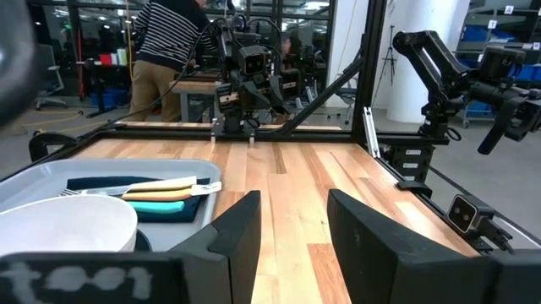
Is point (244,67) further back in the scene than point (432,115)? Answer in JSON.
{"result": false}
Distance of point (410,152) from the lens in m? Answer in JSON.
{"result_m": 0.821}
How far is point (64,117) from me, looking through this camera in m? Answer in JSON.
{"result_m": 3.777}
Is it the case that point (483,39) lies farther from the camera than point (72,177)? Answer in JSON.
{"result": true}
